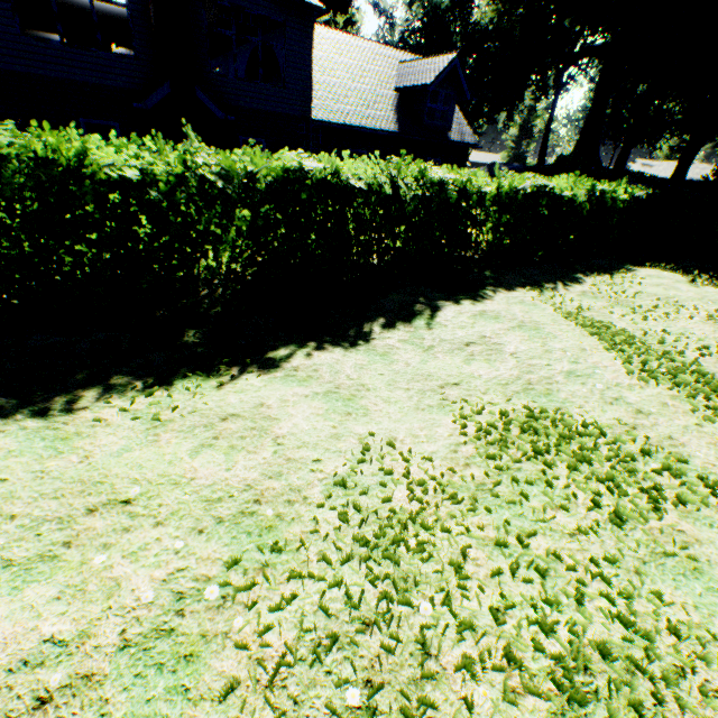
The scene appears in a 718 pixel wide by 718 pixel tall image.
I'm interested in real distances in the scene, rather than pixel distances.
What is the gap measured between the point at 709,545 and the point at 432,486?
2.33 metres

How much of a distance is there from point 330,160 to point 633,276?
9.95 m

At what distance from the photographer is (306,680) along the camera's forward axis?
205cm

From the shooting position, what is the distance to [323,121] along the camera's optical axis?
596 inches

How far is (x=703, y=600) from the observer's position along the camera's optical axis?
2600 mm

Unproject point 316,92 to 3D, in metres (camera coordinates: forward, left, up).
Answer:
(15.66, 1.83, 11.62)

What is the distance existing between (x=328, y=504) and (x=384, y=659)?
1142mm

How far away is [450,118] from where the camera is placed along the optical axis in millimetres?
19109

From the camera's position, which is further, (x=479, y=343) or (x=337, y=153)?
(x=337, y=153)

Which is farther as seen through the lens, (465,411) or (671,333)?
(671,333)

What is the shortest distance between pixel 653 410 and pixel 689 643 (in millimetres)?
2947

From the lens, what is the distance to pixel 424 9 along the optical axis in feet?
162

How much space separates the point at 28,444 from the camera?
337cm

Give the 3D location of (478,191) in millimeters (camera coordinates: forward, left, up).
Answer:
(8680, -2889, 4055)

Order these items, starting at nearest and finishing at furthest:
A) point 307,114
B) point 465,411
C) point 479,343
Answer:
point 465,411 → point 479,343 → point 307,114

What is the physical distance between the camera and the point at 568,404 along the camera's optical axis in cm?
473

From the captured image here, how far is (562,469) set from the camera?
3.66m

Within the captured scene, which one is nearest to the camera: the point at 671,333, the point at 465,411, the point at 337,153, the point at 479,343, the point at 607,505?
the point at 607,505

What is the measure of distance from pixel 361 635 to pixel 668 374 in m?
5.71

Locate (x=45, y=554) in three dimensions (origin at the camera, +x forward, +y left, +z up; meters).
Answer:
(2.54, 2.22, -1.38)

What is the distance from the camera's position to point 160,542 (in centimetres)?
269

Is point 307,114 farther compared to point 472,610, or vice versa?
point 307,114

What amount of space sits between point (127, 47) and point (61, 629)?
30.6 meters
